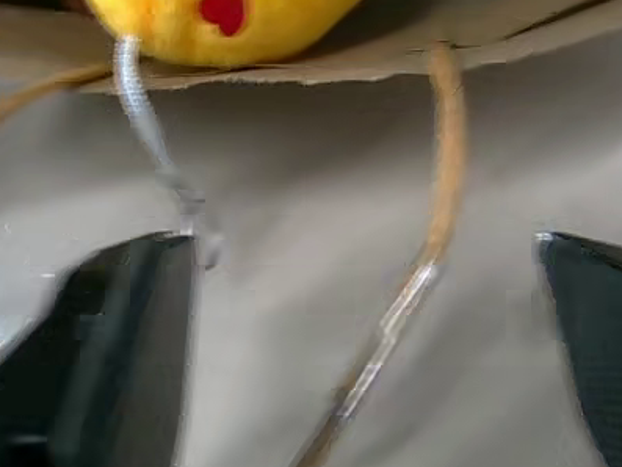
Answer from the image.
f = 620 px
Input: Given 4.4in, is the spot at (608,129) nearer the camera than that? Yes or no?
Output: No
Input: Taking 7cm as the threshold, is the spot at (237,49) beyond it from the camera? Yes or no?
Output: Yes
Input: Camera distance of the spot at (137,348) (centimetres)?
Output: 6.5cm
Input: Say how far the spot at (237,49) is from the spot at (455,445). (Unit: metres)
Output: 0.091m
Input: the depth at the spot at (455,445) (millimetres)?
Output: 115mm
